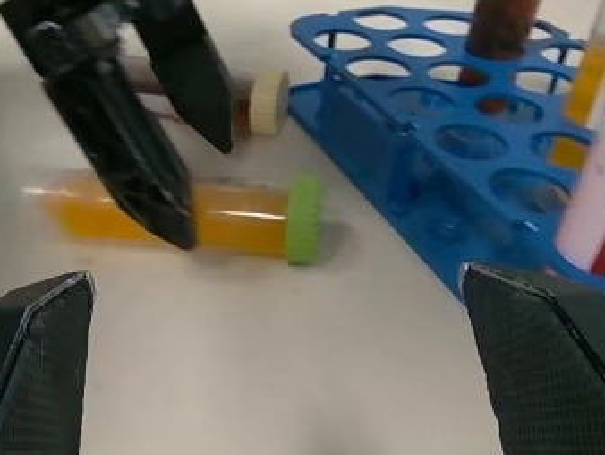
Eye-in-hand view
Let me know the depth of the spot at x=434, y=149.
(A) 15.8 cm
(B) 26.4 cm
B
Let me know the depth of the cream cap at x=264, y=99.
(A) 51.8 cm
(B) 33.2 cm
B
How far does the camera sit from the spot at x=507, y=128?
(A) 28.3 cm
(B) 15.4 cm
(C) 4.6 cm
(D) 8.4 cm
A
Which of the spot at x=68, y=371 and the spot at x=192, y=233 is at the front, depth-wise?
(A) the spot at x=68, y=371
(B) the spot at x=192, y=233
A
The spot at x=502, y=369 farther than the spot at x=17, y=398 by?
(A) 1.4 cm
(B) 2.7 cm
B
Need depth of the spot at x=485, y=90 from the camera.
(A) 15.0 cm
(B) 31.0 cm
B
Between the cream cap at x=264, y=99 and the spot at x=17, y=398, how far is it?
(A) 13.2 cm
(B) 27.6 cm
B
